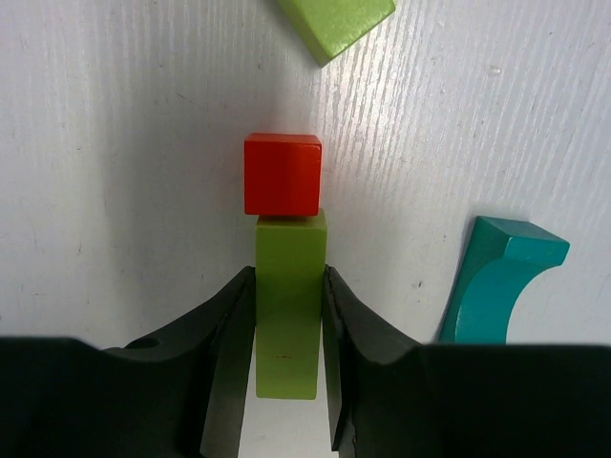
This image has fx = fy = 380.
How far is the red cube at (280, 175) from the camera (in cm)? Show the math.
True size: about 2.4 cm
Edge pixels: (244, 175), (320, 175)
Apparent size = 320 - 244 = 76 px
Depth = focal length * true size / apparent size = 380 * 2.4 / 76 = 12.0 cm
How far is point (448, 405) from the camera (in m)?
0.03
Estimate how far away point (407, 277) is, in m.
0.16
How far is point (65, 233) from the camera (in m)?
0.15
